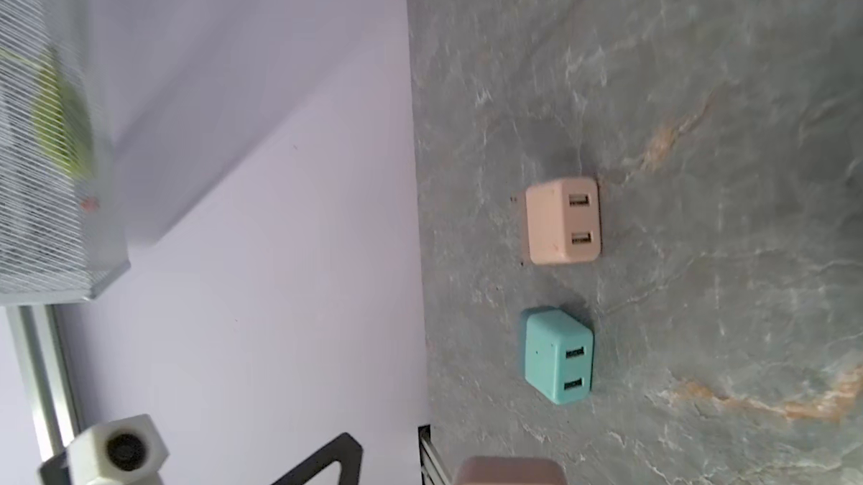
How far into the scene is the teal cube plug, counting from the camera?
10.1 inches.
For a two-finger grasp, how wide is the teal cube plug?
1.6 inches.
